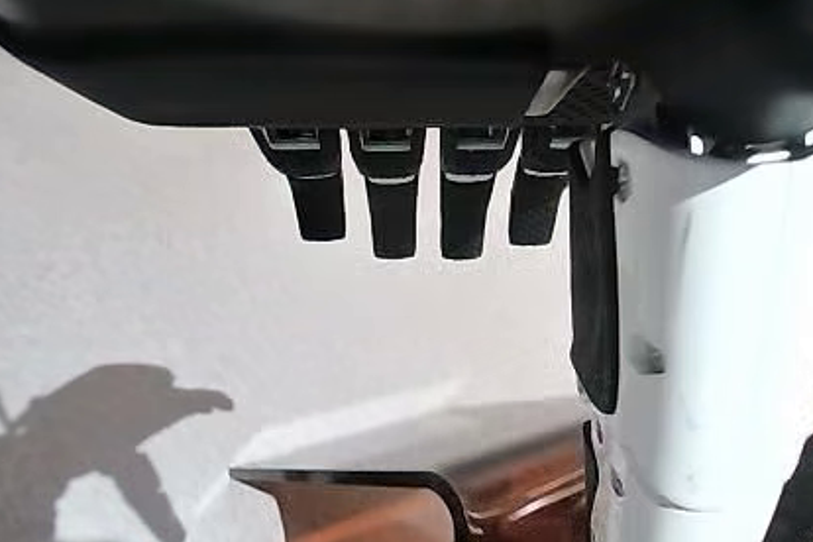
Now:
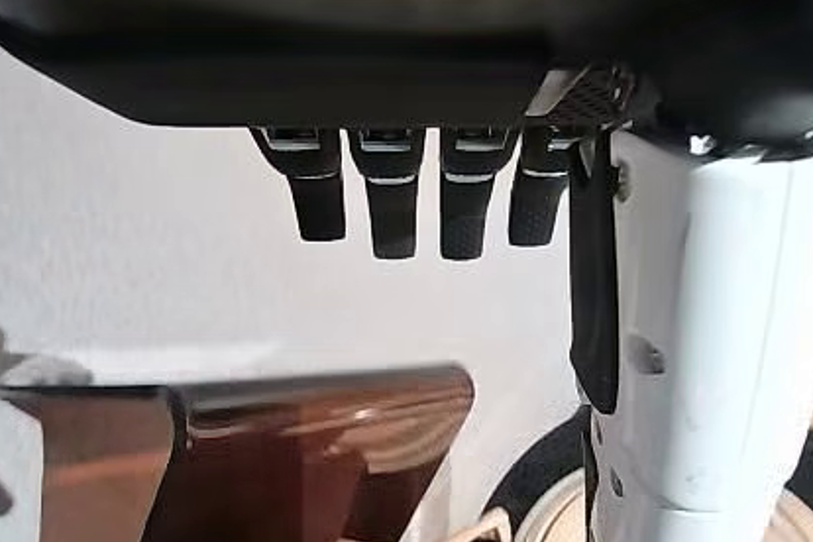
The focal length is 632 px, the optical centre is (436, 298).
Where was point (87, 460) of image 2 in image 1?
[319, 527]
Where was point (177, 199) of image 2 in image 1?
[352, 259]
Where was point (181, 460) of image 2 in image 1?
out of view
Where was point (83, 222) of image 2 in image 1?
[277, 300]
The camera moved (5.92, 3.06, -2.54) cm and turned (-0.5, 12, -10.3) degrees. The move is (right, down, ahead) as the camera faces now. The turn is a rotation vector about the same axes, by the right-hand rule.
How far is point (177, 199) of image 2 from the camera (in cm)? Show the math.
Same point in image 1: (352, 259)
Lens distortion: small
Corrected for the turn = (352, 259) rotated by (0.5, -12, 10.3) degrees = (221, 224)
Parallax in x = 221 − 177 = 44 px
Pixels from centre = 221 − 436 = -215 px
Depth = (focal length × move right − pixels from centre × move ahead) / parallax = (632 × 5.92 − (-215) × (-2.54)) / 44 = (3741.44 − 546.1) / 44 = 3195.34 / 44 = 72.6 cm
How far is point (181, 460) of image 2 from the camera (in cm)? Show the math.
Same point in image 1: out of view, so can't triangulate
Depth ≈ 31.8 cm
